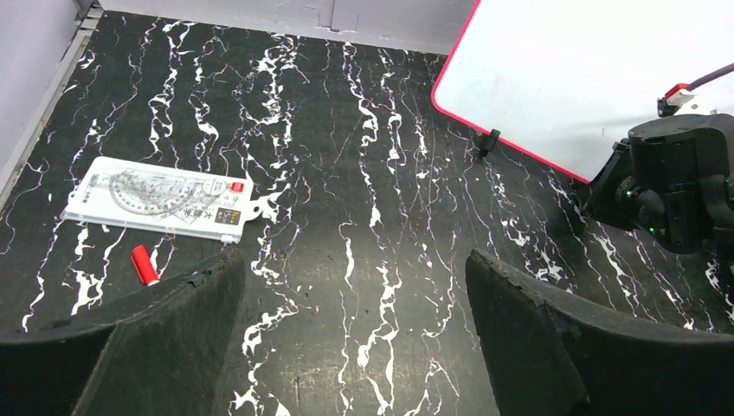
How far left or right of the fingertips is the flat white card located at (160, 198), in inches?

8.4 in left.

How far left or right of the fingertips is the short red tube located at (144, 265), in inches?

8.0 in left.

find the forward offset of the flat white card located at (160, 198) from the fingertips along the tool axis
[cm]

18.7 cm.

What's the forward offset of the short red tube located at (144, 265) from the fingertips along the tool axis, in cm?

10.6 cm.

